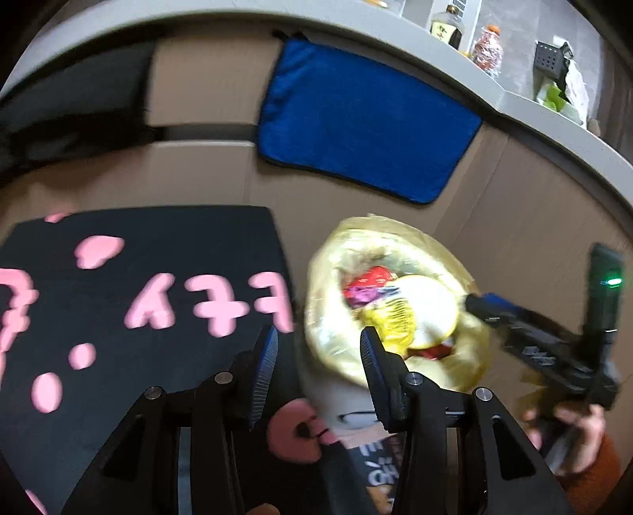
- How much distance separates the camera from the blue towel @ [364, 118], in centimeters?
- about 29.7 centimeters
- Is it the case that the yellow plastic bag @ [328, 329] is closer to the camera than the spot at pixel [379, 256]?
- yes
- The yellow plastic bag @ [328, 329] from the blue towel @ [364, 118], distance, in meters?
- about 0.286 meters
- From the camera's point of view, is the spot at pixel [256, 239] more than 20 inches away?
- no
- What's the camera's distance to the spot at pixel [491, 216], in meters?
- about 0.362 meters
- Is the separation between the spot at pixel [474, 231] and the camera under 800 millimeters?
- yes
